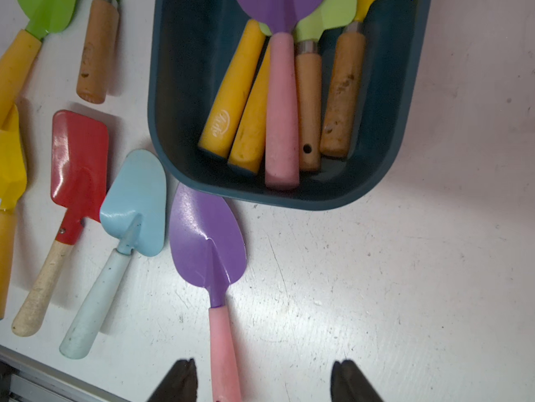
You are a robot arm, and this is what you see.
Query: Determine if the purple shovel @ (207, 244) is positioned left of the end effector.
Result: yes
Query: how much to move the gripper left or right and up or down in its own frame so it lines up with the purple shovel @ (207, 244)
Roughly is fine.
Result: 6 cm to the left, 5 cm down
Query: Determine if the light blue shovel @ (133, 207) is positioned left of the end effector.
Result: yes
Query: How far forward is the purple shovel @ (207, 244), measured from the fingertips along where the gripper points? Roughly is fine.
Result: 16 cm
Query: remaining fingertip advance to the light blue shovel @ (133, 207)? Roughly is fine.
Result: 18 cm
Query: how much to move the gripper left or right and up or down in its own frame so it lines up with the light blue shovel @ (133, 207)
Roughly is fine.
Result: 13 cm to the left, 2 cm down
